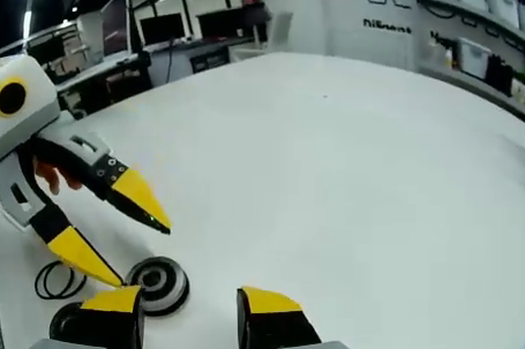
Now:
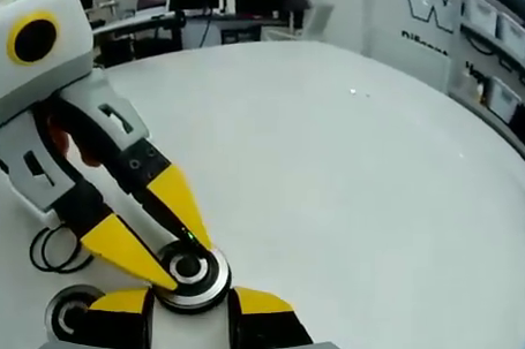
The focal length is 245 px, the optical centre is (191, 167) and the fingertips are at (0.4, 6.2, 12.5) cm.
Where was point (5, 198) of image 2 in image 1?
[9, 242]
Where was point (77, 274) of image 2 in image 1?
[74, 296]
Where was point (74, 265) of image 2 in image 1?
[71, 290]
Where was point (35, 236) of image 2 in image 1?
[38, 273]
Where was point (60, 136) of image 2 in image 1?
[49, 172]
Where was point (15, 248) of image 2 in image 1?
[21, 283]
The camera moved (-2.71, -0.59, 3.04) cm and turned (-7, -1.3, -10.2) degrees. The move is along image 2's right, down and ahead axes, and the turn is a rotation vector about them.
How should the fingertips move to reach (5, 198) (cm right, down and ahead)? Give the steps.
Match in image 1: (9, 242)
Lens distortion: too large to triangulate
Estimated depth ≈ 19.1 cm
Right of the camera ≈ -18.6 cm
Down from the camera ≈ 3.1 cm
From the fingertips = (right, down, depth) - fingertips = (-18.6, 3.1, 19.1) - (0.4, 6.2, 12.5) = (-19.0, -3.1, 6.6) cm
Would the fingertips close on that exact spot? no
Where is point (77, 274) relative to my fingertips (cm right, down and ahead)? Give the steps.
Match in image 1: (74, 296)
Lens distortion: too large to triangulate
Estimated depth ≈ 13.3 cm
Right of the camera ≈ -7.2 cm
Down from the camera ≈ 6.8 cm
From the fingertips = (right, down, depth) - fingertips = (-7.2, 6.8, 13.3) - (0.4, 6.2, 12.5) = (-7.6, 0.6, 0.8) cm
Would the fingertips close on that exact spot? no
